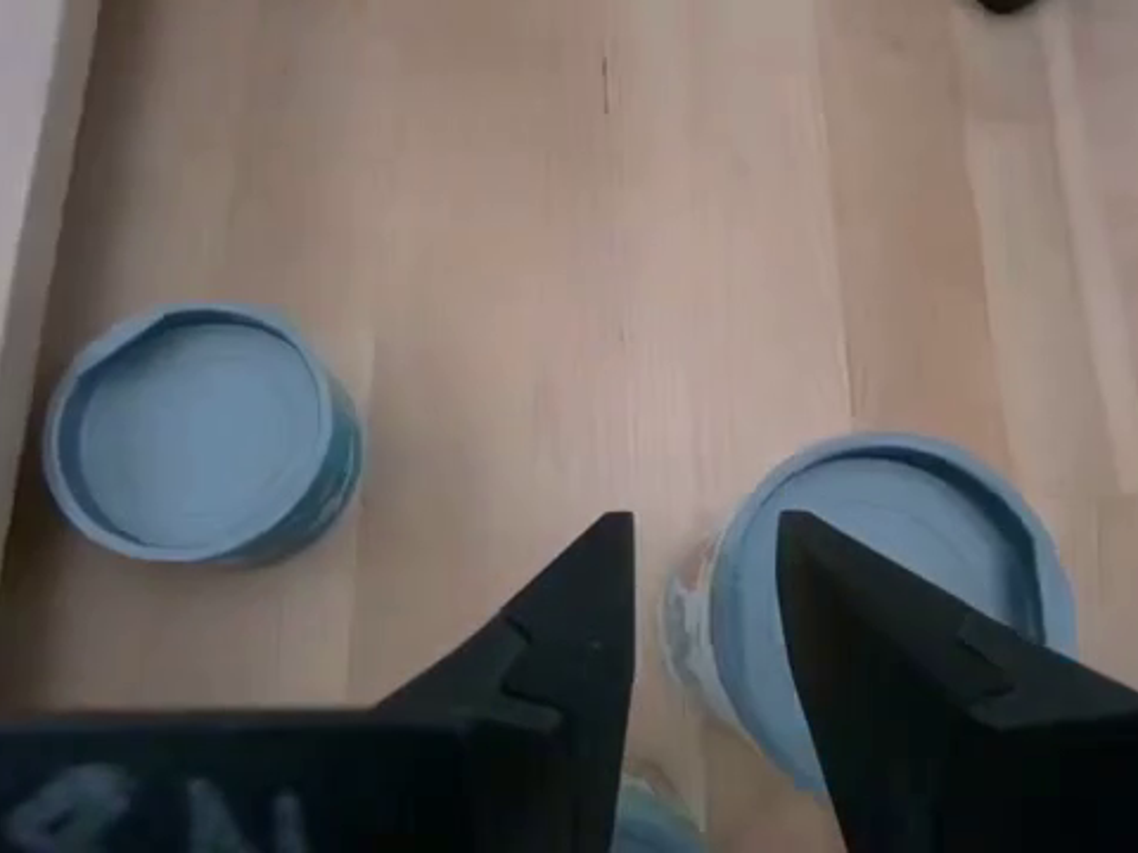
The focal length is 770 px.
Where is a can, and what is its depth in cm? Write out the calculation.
Pixel: (202, 437)
Opposite edges: (202, 304), (202, 560)
Apparent size = 560 − 304 = 256 px
Real size ≈ 6.4 cm
Depth = focal length × real size / apparent size = 770 × 6.4 / 256 = 19.2 cm
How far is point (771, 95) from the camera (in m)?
0.260
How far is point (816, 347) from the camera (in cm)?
23.6
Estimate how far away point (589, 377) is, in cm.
22.7
